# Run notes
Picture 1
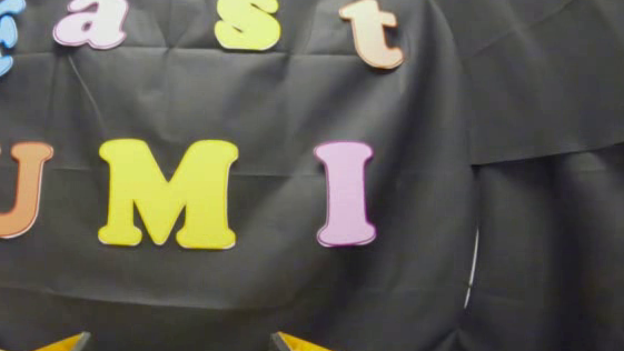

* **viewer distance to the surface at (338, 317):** 0.907m
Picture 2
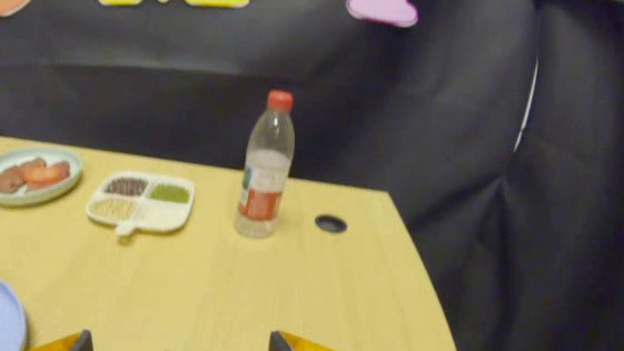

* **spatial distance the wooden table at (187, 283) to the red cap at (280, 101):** 0.281m
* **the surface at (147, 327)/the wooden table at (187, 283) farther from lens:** the wooden table at (187, 283)
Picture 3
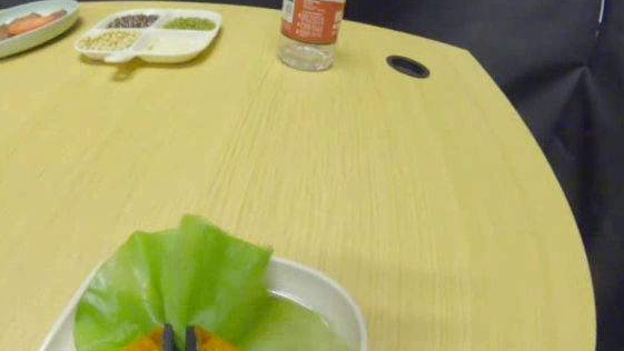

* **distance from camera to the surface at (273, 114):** 0.302m
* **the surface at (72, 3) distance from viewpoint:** 0.394m
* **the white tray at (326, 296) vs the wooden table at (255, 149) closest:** the white tray
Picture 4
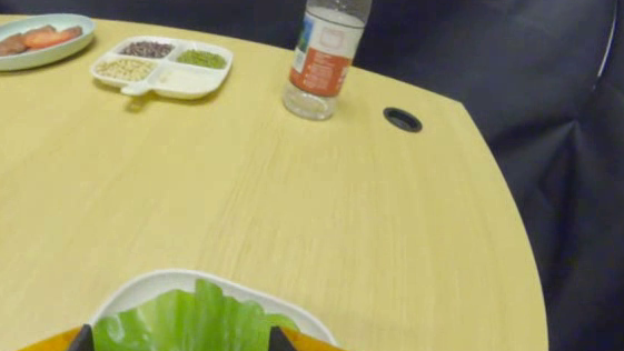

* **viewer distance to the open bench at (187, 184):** 0.273m
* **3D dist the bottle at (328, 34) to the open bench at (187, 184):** 0.218m
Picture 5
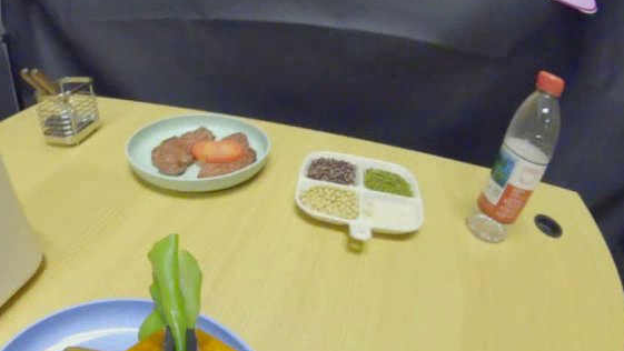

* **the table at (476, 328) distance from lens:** 0.289m
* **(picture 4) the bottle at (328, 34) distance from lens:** 0.336m
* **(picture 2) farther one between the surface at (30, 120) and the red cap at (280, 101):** the surface at (30, 120)
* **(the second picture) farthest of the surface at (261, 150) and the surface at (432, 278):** the surface at (432, 278)
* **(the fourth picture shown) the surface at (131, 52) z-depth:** 0.414m
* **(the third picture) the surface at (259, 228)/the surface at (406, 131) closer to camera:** the surface at (259, 228)
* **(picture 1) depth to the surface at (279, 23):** 0.919m
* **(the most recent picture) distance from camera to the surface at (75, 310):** 0.208m
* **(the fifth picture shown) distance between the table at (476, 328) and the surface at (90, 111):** 0.634m
